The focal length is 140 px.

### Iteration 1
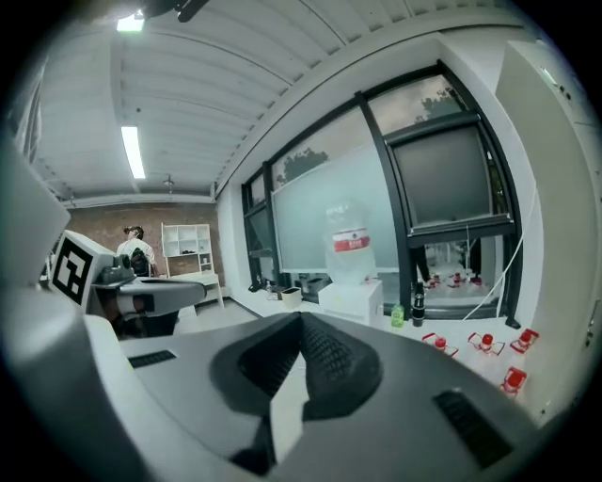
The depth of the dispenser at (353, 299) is 0.63 m.
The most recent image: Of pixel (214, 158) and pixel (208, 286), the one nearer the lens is pixel (214, 158).

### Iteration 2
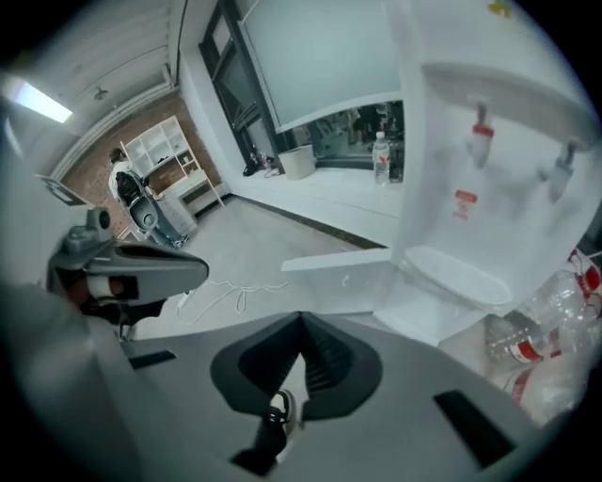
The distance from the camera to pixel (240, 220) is 1.70 m.
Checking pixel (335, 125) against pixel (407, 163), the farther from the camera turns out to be pixel (335, 125).
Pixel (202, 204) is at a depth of 2.44 m.
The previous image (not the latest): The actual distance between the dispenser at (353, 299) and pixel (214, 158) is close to 2.96 m.
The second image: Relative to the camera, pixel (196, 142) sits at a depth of 1.92 m.
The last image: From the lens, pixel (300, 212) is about 1.14 m away.
